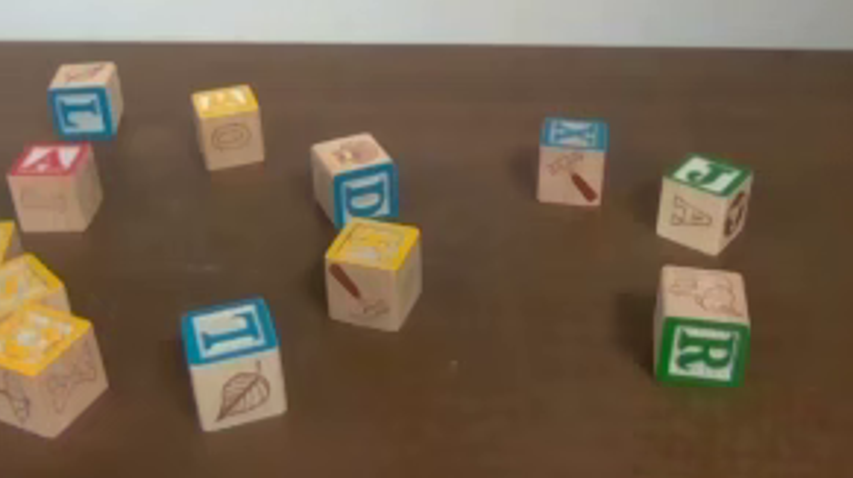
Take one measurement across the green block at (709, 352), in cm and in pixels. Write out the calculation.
True span ≈ 3.1 cm
Edges: (662, 349), (749, 356)
Apparent span = √((749 − 662)² + (356 − 349)²) = 87 px
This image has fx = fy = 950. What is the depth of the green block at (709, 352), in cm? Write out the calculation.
Depth = focal length × true span ÷ apparent span = 950 × 3.1 ÷ 87 = 33.9 cm
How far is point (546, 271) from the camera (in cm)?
41.0
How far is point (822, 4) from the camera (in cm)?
61.0
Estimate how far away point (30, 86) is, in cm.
57.9
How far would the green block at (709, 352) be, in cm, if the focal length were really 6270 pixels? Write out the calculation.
Depth = focal length × true span ÷ apparent span = 6270 × 3.1 ÷ 87 = 223.4 cm
